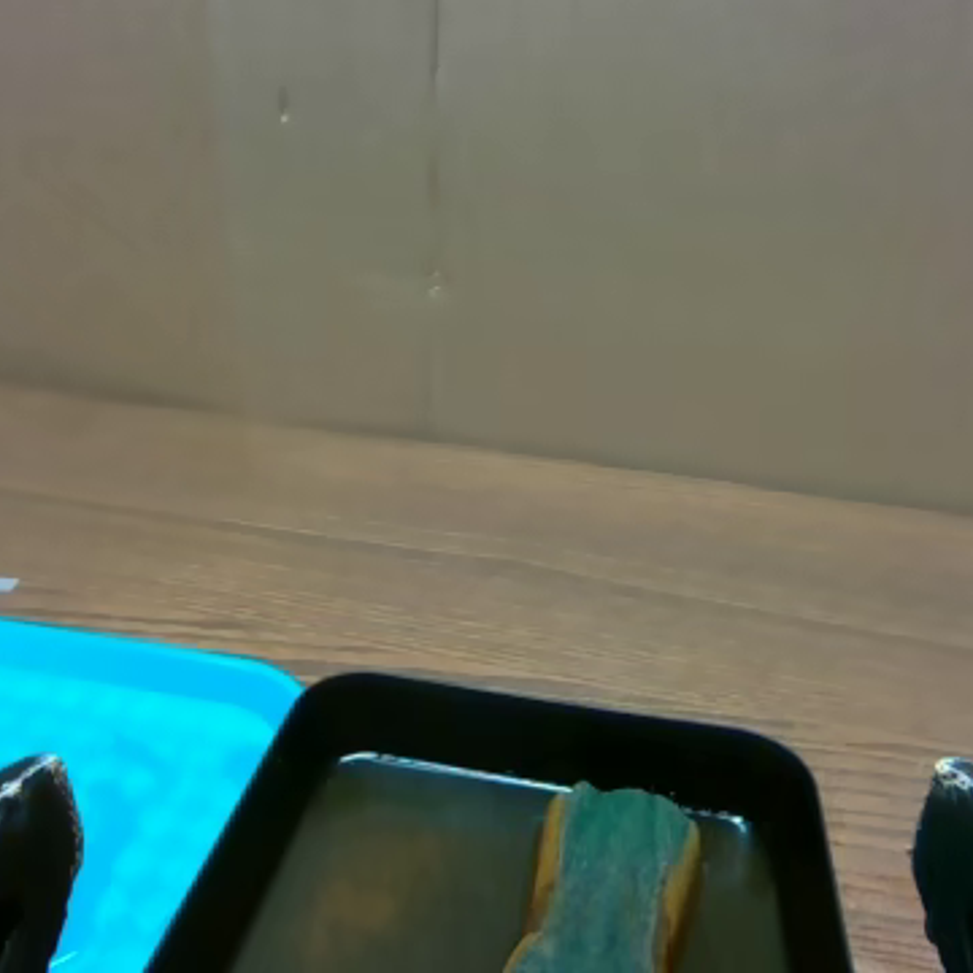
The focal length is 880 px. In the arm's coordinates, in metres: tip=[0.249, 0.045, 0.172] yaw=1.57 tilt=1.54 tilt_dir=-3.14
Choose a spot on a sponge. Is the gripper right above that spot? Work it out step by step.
Sponge: pixel (612, 871)
Spot straight below the gripper: below the picture
Offset right in the picture ≈ 0.045 m
Offset up in the picture ≈ 0.122 m
Picture right, in the arm's axes = (cos(yaw), sin(yaw)) = (cos(1.57), sin(1.57)) = (0.001, 1.000)
Picture up, in the arm's axes = (-sin(yaw), cos(yaw)) = (-1.000, 0.001)
Move = offset right × picture right + offset up × picture up = 0.045 × (0.001, 1.000) + 0.122 × (-1.000, 0.001) = (-0.122, 0.045) m
Target = tip + move = (0.249, 0.045) + (-0.122, 0.045) = (0.127, 0.090) m
Distance to move = √((-0.122)² + 0.045²) = 0.130 m
Lined up (within 0.02 m)? 0.130 ≥ 0.02, so no
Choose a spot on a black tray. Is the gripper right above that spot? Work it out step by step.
Black tray: pixel (312, 785)
Spot straight below the gripper: below the picture
Offset right in the picture ≈ -0.059 m
Offset up in the picture ≈ 0.176 m
Picture right, in the arm's axes = (cos(yaw), sin(yaw)) = (cos(1.57), sin(1.57)) = (0.001, 1.000)
Picture up, in the arm's axes = (-sin(yaw), cos(yaw)) = (-1.000, 0.001)
Move = offset right × picture right + offset up × picture up = -0.059 × (0.001, 1.000) + 0.176 × (-1.000, 0.001) = (-0.176, -0.059) m
Target = tip + move = (0.249, 0.045) + (-0.176, -0.059) = (0.073, -0.014) m
Distance to move = √((-0.176)² + (-0.059)²) = 0.186 m
Lined up (within 0.02 m)? 0.186 ≥ 0.02, so no
